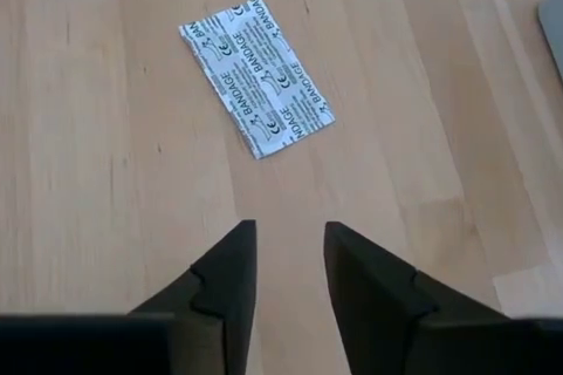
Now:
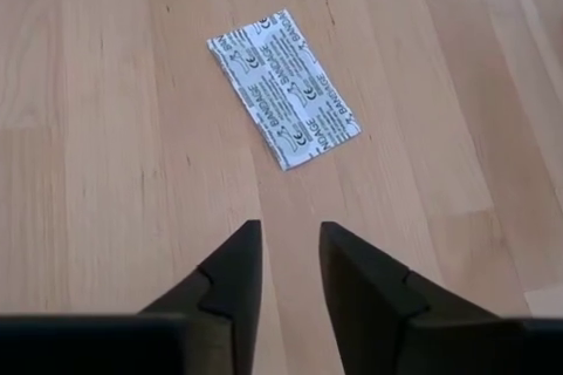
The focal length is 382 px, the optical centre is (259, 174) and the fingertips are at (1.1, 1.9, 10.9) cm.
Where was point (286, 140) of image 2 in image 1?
[259, 128]
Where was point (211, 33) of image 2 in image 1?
[183, 19]
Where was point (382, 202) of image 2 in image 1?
[355, 190]
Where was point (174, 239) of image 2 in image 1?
[145, 231]
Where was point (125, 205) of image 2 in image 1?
[93, 196]
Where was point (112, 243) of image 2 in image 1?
[80, 236]
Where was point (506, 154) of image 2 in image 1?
[476, 143]
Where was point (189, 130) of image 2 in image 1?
[159, 118]
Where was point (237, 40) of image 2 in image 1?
[209, 27]
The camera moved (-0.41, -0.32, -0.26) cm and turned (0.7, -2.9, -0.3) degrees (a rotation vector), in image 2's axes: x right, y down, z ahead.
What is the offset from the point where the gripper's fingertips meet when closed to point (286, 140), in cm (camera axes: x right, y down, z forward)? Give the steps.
In image 1: (259, 128)
Lens distortion: small
Corrected for the turn = (259, 128) rotated by (-0.7, 2.9, 0.3) degrees = (279, 133)
Disparity in x = 279 - 286 = -7 px, too small to triangulate
Depth by eye ≈ 21.1 cm
Right of the camera = (x - centre x) · depth / focal length = (286 - 259) · 21.1 / 382 = 1.5 cm
Down from the camera = (y - centre y) · depth / focal length = (140 - 174) · 21.1 / 382 = -1.9 cm
From the fingertips = (right, down, depth) - fingertips = (1.5, -1.9, 21.1) - (1.1, 1.9, 10.9) = (0.4, -3.8, 10.2) cm
Would the fingertips close on that exact spot? no
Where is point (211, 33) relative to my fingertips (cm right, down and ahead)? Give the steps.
In image 1: (183, 19)
Lens distortion: small
Corrected for the turn = (183, 19) rotated by (-0.7, 2.9, 0.3) degrees = (204, 25)
Disparity in y = 25 - 33 = -8 px, too small to triangulate
Depth by eye ≈ 22.5 cm
Right of the camera = (x - centre x) · depth / focal length = (211 - 259) · 22.5 / 382 = -2.8 cm
Down from the camera = (y - centre y) · depth / focal length = (33 - 174) · 22.5 / 382 = -8.3 cm
From the fingertips = (right, down, depth) - fingertips = (-2.8, -8.3, 22.5) - (1.1, 1.9, 10.9) = (-3.9, -10.2, 11.6) cm
Would the fingertips close on that exact spot? no
